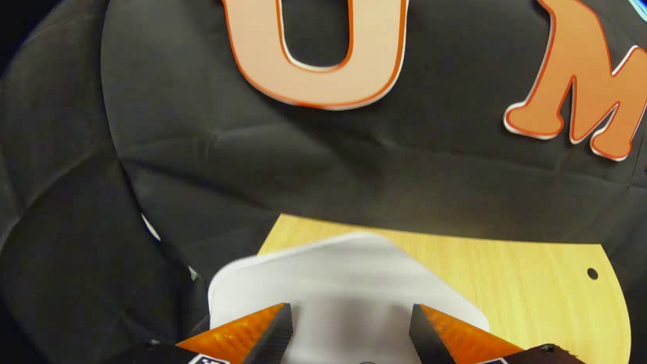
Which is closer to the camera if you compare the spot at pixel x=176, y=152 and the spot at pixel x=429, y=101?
spot at pixel x=429, y=101
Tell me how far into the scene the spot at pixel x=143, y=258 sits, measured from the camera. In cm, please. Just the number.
56.2
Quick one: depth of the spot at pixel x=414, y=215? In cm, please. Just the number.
52.4
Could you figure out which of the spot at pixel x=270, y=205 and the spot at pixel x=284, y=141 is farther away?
spot at pixel x=270, y=205
